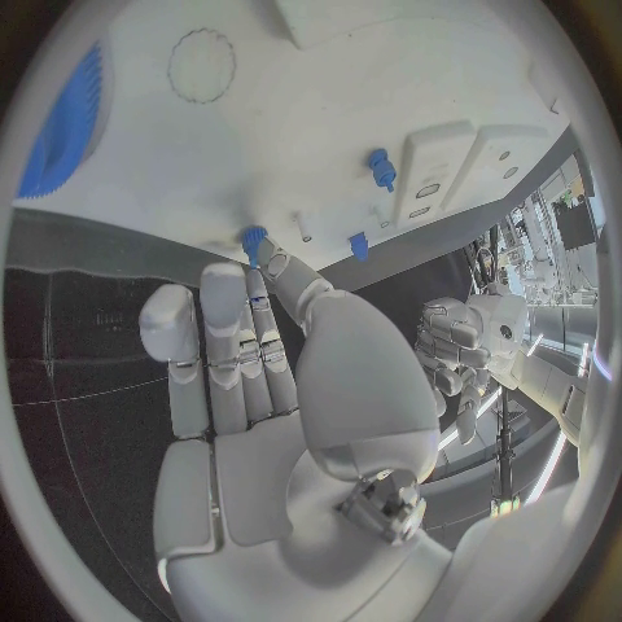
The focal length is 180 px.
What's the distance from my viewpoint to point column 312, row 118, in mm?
60 mm

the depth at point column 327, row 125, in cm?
6.5 cm

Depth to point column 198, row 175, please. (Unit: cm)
6.7 cm

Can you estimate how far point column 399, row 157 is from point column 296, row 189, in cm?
7.4 cm

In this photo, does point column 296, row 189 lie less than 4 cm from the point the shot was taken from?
nope

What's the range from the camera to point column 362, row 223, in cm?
16.9 cm

